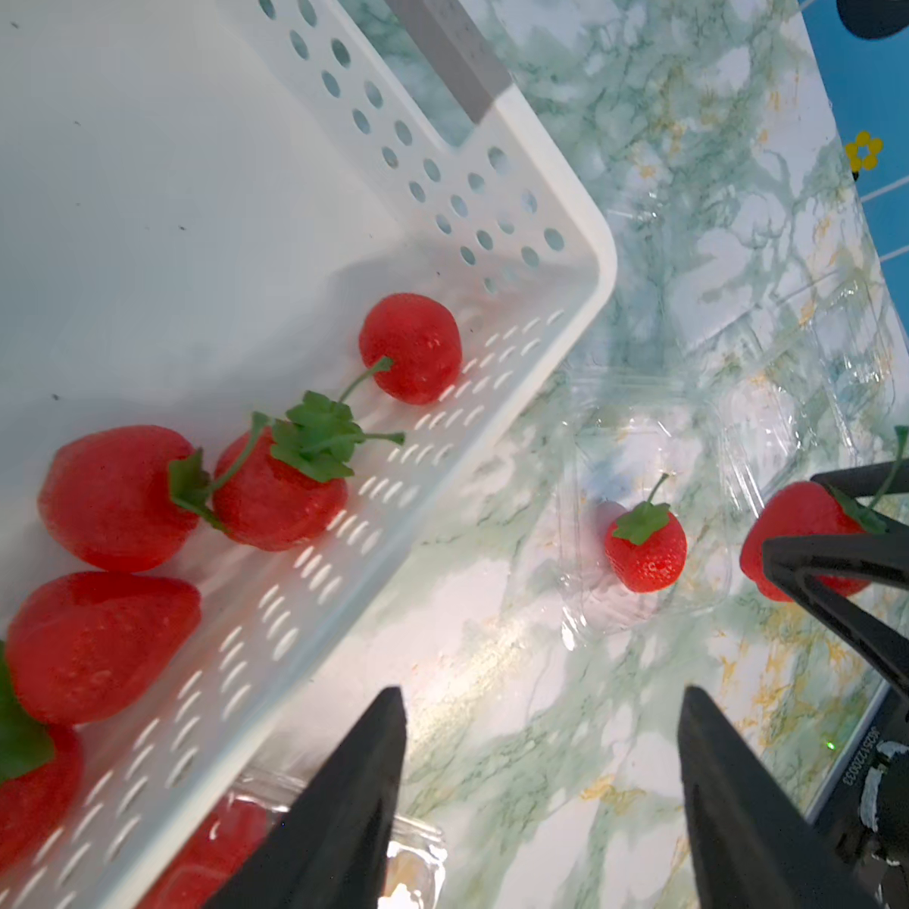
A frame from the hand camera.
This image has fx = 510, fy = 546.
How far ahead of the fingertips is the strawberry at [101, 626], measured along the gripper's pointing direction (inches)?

Roughly 1.5 inches.

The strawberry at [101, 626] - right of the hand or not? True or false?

false

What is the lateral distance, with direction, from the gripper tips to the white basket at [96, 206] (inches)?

Maybe 5.6 inches left.

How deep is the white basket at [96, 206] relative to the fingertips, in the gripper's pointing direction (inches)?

About 4.7 inches along the axis.

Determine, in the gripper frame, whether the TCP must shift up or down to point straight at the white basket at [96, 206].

Move the gripper up.

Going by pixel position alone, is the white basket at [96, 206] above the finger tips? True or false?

True.

